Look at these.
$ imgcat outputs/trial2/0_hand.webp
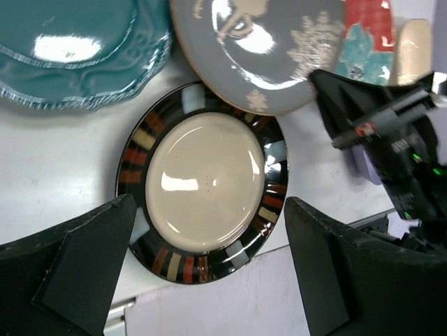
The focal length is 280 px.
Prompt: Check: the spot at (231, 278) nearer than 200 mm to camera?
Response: no

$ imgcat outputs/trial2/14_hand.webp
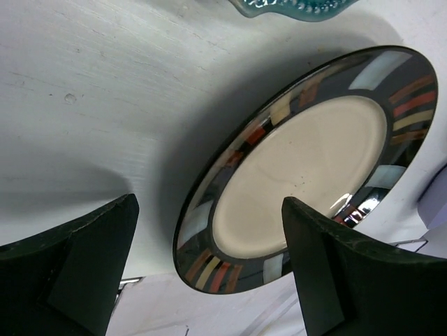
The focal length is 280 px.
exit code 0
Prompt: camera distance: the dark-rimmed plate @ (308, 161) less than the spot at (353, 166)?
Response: yes

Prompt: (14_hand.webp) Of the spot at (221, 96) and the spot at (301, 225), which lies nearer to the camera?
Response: the spot at (301, 225)

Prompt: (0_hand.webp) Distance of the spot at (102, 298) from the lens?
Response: around 111 mm

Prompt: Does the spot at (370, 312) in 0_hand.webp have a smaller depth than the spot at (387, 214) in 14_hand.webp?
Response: yes

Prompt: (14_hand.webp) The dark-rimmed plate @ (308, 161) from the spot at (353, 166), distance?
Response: around 64 mm

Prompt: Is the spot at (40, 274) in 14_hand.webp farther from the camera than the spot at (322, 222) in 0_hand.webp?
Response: no

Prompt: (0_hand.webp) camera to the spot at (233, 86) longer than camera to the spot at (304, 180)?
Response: no

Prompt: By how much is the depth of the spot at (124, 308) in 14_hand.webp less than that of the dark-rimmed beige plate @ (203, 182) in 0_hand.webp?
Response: 86 mm

